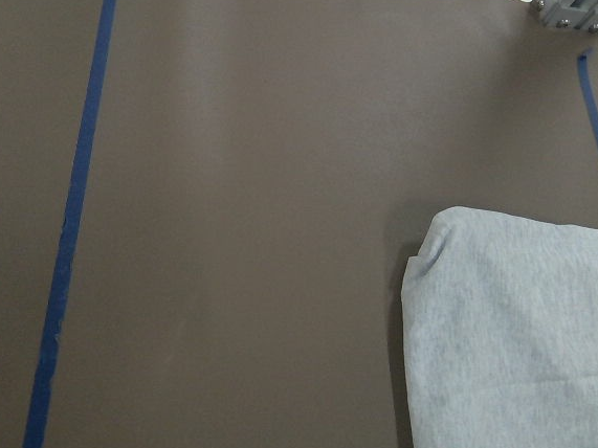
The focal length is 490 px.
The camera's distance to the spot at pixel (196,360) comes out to 27.9 cm.
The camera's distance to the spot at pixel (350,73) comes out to 37.8 cm.
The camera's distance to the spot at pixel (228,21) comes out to 37.6 cm.
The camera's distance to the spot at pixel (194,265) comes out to 30.0 cm.
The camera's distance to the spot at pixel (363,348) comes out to 30.1 cm.
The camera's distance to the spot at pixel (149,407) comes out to 26.6 cm.
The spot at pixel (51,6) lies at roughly 35.3 cm from the camera.
